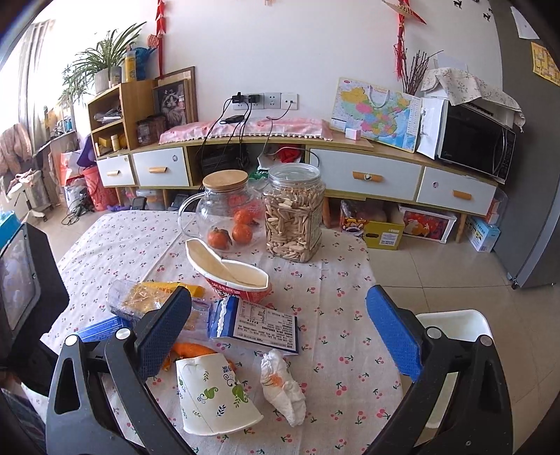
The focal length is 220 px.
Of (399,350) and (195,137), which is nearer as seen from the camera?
(399,350)

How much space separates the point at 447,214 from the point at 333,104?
789 mm

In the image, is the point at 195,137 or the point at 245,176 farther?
the point at 195,137

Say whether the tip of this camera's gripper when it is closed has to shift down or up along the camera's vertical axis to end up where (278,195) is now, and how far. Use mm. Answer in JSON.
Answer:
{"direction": "up", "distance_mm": 87}

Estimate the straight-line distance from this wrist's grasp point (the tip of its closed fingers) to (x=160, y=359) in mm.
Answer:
82

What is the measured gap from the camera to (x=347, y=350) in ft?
0.779

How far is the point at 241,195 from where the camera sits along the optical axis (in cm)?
37.5

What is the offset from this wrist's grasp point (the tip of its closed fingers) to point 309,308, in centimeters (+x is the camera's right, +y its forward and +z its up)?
(4.1, 16.5, -7.9)

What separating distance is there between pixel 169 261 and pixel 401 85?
116.4 cm

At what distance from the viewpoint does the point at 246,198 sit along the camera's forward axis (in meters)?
0.384

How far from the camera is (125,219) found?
498 mm

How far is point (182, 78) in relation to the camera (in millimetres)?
914

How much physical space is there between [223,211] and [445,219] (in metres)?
1.029

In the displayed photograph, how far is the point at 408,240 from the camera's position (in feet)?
3.017

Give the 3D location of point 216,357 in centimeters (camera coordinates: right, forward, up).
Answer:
(-6.1, 17.4, -12.4)

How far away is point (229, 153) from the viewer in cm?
92.3

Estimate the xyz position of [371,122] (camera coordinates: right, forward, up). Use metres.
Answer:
(0.421, 0.843, 0.487)

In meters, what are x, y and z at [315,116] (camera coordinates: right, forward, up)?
(0.177, 0.962, 0.556)

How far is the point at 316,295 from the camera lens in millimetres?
314

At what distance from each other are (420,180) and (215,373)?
0.939m

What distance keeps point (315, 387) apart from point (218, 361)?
117 mm

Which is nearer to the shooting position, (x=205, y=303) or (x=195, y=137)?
(x=205, y=303)

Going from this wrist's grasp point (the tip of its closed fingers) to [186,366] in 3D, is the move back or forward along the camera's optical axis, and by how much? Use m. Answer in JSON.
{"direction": "forward", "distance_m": 0.028}

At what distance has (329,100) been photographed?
899 mm

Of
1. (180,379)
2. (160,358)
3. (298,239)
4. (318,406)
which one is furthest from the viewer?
(298,239)

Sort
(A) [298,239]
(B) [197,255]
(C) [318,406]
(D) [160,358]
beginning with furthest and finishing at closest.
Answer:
1. (A) [298,239]
2. (B) [197,255]
3. (C) [318,406]
4. (D) [160,358]

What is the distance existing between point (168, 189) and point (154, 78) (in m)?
0.735
